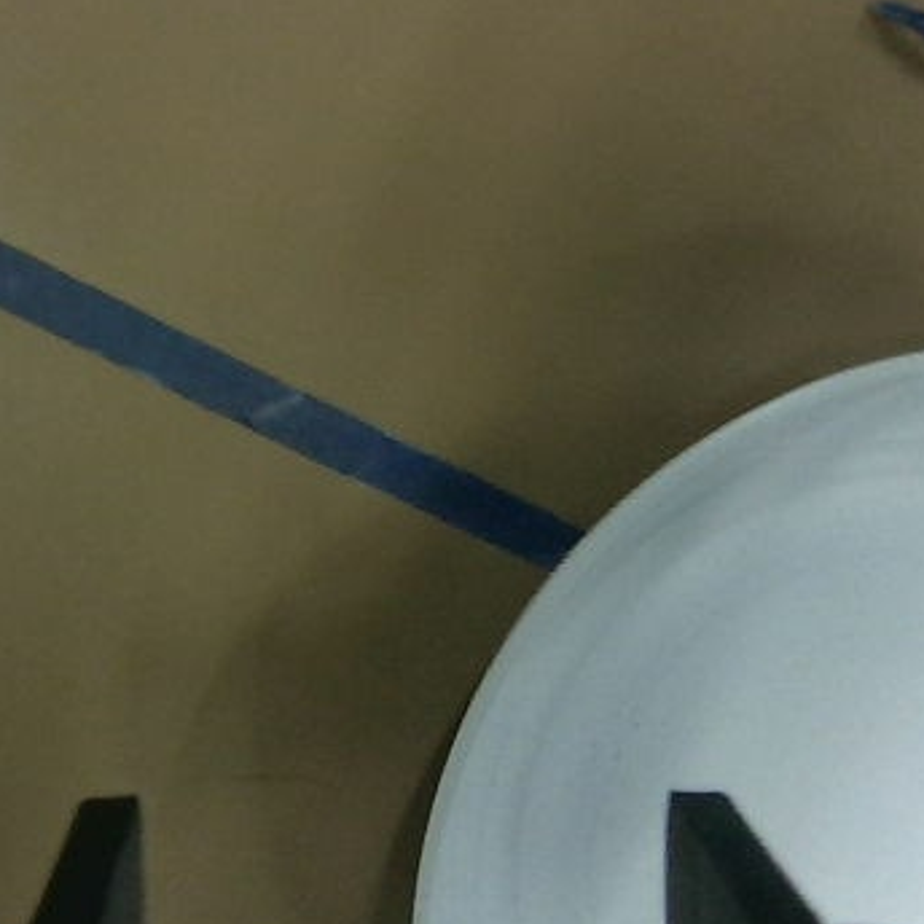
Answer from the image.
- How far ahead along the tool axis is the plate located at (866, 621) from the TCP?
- 3.3in.
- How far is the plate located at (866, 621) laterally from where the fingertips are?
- Right: 3.8in.
